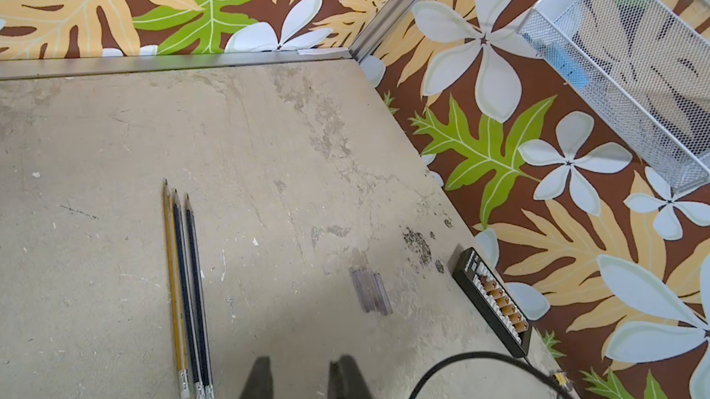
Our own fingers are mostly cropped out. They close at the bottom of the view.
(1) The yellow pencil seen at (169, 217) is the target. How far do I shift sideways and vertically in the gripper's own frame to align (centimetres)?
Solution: left by 13.0 cm, down by 13.7 cm
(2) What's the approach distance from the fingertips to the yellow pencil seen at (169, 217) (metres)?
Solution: 0.259 m
